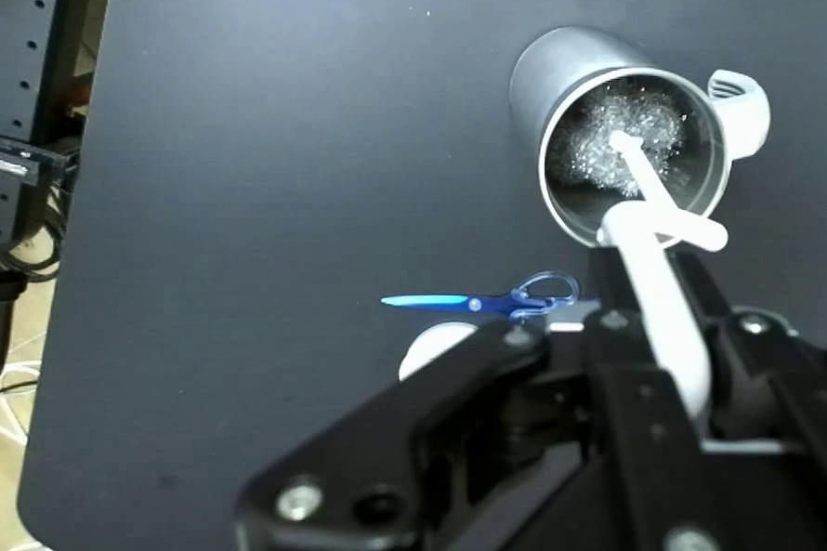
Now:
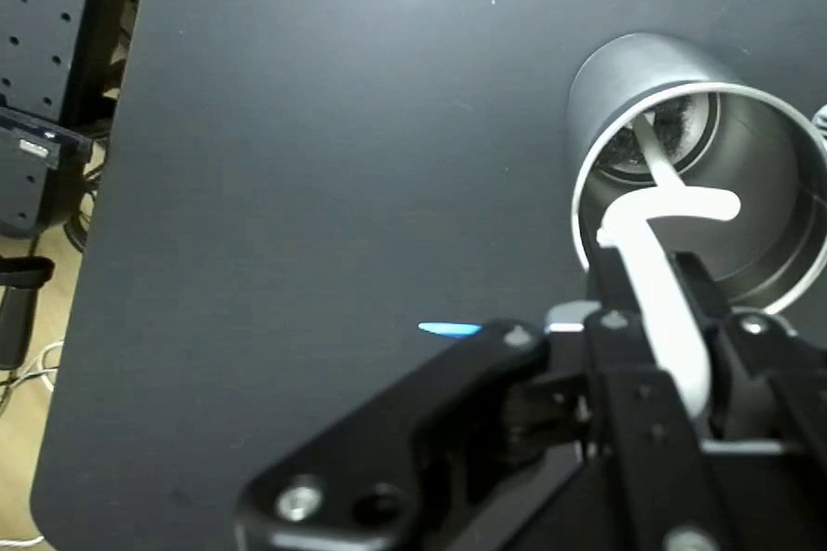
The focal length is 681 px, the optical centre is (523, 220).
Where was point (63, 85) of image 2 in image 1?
[32, 107]
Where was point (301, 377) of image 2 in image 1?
[276, 357]
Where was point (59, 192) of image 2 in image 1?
[31, 208]
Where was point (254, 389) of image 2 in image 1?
[232, 373]
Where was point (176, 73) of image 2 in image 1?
[141, 91]
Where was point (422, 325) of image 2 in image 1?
[384, 300]
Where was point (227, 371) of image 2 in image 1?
[206, 359]
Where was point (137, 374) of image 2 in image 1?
[119, 371]
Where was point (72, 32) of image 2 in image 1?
[39, 58]
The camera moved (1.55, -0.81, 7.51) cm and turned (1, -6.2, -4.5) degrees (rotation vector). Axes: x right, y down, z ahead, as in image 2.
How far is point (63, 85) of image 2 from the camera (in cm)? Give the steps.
Match in image 1: (32, 107)
Lens distortion: small
With the camera's turn undone = (32, 107) rotated by (-1, 6.2, 4.5) degrees = (146, 94)
Shift in x = 146 − 63 = 83 px
Pixels from centre = 146 − 523 = -377 px
Depth = (focal length × move right − pixels from centre × move ahead) ÷ shift = (681 × 1.55 − (-377) × 7.51) ÷ 83 = (1055.55 − (-2831.27)) ÷ 83 = 3886.82 ÷ 83 = 46.8 cm
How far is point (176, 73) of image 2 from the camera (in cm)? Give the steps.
Match in image 1: (141, 91)
Lens distortion: small
With the camera's turn undone = (141, 91) rotated by (-1, 6.2, 4.5) degrees = (244, 84)
Shift in x = 244 − 176 = 68 px
Pixels from centre = 244 − 523 = -279 px
Depth = (focal length × move right − pixels from centre × move ahead) ÷ shift = (681 × 1.55 − (-279) × 7.51) ÷ 68 = (1055.55 − (-2095.29)) ÷ 68 = 3150.84 ÷ 68 = 46.3 cm
